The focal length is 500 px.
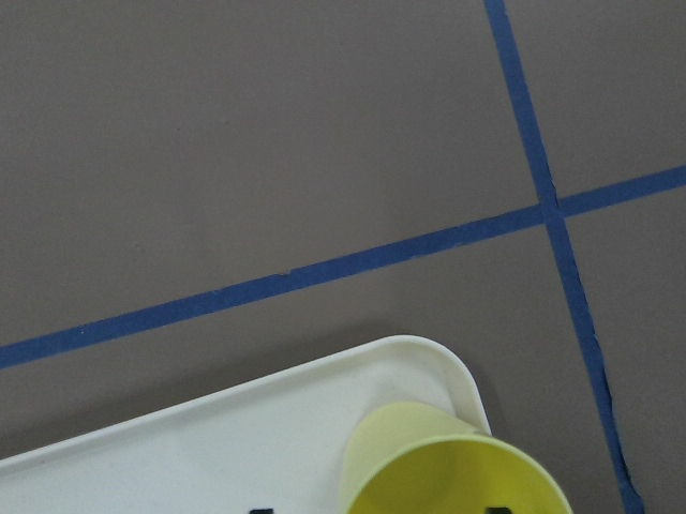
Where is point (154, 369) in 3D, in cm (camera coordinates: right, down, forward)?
(-8.7, 5.1, 22.9)

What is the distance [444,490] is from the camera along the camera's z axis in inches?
8.99

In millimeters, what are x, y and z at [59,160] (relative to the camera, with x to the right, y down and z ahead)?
(-131, -46, 230)

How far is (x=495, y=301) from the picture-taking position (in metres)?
0.240

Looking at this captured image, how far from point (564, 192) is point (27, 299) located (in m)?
0.258

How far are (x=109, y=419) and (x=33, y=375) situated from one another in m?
0.040

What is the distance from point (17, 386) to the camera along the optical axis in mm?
224

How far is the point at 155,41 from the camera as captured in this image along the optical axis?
0.235m

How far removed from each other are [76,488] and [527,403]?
0.211 m

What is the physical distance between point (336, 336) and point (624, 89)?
18.9 cm

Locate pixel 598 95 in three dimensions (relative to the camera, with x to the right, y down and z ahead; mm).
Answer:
(127, -82, 248)

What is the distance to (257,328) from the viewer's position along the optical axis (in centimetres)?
23.2

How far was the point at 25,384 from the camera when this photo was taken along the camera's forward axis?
225mm

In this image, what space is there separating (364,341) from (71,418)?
0.452ft

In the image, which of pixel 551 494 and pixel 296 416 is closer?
pixel 551 494

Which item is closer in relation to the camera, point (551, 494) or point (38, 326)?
point (551, 494)

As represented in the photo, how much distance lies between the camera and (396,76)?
0.242 m

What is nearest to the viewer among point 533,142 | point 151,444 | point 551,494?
point 551,494

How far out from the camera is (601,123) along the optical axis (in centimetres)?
24.8

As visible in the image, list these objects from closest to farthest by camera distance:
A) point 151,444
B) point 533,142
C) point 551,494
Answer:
1. point 551,494
2. point 151,444
3. point 533,142

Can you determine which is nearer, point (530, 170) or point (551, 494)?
point (551, 494)

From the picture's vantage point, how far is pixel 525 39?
9.72 inches

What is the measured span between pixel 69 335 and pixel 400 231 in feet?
0.525
